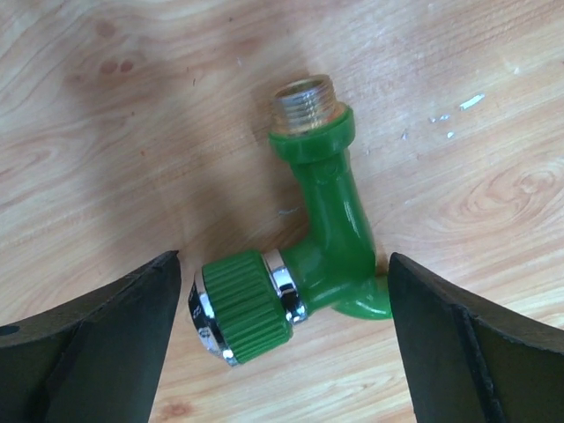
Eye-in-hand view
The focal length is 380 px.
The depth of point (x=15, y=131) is 5 in.
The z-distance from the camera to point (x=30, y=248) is 6 in.
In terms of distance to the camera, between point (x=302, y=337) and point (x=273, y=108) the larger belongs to point (x=302, y=337).
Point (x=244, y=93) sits 5 in from the camera.
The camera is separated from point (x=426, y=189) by 6 in.
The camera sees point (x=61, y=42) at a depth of 4 in.
